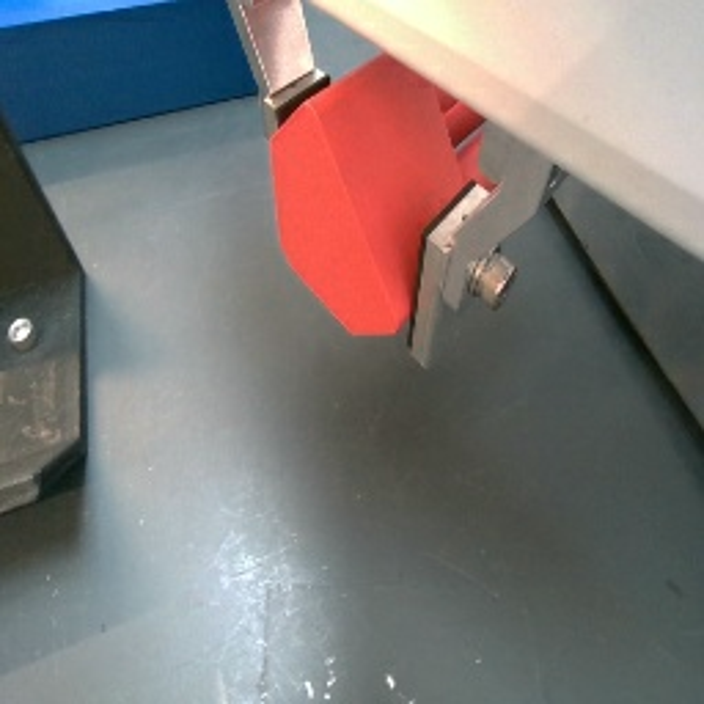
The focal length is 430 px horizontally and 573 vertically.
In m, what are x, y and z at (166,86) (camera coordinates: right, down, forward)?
(-0.110, -0.123, 0.263)

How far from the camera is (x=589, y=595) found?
0.159m

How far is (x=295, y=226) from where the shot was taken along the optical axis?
0.471 feet

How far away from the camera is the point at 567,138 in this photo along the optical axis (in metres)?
0.064

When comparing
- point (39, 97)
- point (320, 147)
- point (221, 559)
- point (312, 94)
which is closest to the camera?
point (320, 147)

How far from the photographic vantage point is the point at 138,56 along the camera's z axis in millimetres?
247

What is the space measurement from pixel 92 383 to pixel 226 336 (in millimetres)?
61

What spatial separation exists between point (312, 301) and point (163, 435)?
8.2cm

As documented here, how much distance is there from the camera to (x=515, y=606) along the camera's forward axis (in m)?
0.157

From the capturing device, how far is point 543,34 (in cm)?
6.2

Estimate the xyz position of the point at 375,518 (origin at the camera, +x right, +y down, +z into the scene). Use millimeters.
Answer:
(12, 49, 169)

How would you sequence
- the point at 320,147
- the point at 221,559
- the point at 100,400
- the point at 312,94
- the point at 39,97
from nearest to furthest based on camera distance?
the point at 320,147, the point at 312,94, the point at 221,559, the point at 100,400, the point at 39,97

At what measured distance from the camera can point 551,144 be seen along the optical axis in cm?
6.6

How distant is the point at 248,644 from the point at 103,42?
0.810 ft

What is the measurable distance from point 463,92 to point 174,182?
21.3 centimetres

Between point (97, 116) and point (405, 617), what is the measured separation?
271 mm

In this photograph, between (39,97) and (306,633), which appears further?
(39,97)

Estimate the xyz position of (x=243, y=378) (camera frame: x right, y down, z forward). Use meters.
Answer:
(-0.045, 0.009, 0.194)

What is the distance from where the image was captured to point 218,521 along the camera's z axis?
0.167 m

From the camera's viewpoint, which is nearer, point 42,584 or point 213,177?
point 42,584

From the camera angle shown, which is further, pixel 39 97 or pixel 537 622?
pixel 39 97

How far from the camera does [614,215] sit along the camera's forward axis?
21.4 cm
